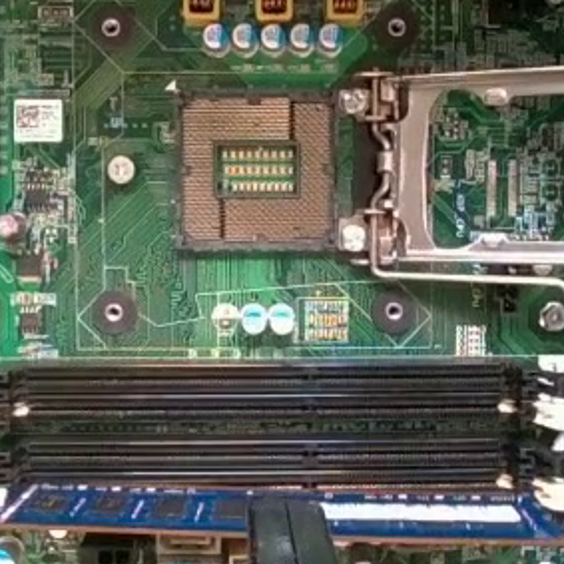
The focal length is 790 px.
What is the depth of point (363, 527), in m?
0.179
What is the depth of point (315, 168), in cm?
20.9
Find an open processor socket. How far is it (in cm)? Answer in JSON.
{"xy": [254, 170], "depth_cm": 21.0}
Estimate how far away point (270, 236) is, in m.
0.210
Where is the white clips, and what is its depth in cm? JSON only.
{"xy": [555, 413], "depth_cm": 19.8}
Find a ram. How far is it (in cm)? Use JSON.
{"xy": [192, 509], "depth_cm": 19.2}
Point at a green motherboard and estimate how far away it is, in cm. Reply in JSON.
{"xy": [112, 254], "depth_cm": 21.2}
